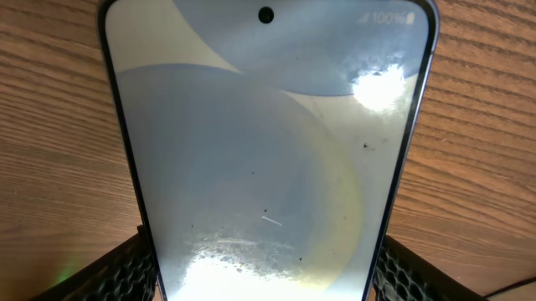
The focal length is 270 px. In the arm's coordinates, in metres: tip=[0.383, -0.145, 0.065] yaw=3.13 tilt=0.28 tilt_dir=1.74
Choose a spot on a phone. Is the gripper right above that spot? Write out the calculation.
Phone: pixel (269, 87)
Going straight down, the gripper lands at: (266, 247)
Gap right in the picture ~ 0.001 m
Gap up in the picture ~ 0.057 m
Picture right, in the arm's axes = (cos(yaw), sin(yaw)) = (cos(3.13), sin(3.13)) = (-1.000, 0.012)
Picture up, in the arm's axes = (-sin(yaw), cos(yaw)) = (-0.012, -1.000)
Move = gap right * picture right + gap up * picture up = 0.001 * (-1.000, 0.012) + 0.057 * (-0.012, -1.000) = (-0.002, -0.057) m
New position = tip + move = (0.383, -0.145) + (-0.002, -0.057) = (0.381, -0.202) m
Distance to move = sqrt((-0.002)**2 + (-0.057)**2) = 0.057 m
Lined up (within 0.02 m)? 0.057 >= 0.02, so no
